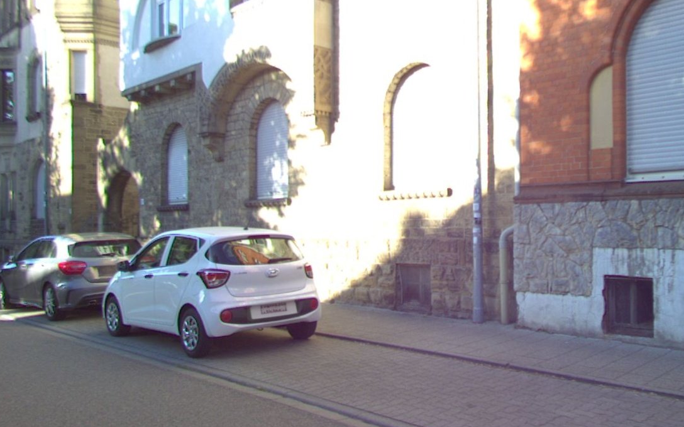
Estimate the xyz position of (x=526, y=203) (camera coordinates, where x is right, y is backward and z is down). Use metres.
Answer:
(2.43, -8.01, -0.12)

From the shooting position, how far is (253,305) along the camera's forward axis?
24.7 ft

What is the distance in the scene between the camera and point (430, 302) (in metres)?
9.77

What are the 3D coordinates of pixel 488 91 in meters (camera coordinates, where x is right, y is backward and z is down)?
(2.13, -8.92, -1.73)

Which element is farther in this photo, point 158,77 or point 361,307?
point 158,77

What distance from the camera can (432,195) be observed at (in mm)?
9617

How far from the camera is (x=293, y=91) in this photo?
12585 millimetres

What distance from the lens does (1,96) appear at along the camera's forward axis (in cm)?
2676

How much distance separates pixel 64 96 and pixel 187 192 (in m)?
9.19

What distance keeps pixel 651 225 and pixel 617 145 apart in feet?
3.45

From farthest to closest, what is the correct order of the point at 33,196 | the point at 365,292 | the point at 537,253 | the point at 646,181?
the point at 33,196 → the point at 365,292 → the point at 537,253 → the point at 646,181

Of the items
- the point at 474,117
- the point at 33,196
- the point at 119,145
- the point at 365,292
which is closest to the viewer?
the point at 474,117

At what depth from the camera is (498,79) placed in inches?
346

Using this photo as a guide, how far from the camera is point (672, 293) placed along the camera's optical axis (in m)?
6.52

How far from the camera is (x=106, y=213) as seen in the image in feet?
64.9

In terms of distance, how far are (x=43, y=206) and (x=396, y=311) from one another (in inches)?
735

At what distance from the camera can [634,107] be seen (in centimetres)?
714

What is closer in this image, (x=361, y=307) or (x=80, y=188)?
(x=361, y=307)

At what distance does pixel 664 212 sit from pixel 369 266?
530 cm

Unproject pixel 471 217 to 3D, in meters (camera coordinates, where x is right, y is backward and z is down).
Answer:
(1.93, -9.16, 0.06)

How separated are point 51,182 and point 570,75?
20.2 meters

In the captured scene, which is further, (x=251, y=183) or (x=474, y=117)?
(x=251, y=183)

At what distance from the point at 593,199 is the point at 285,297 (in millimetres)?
3935
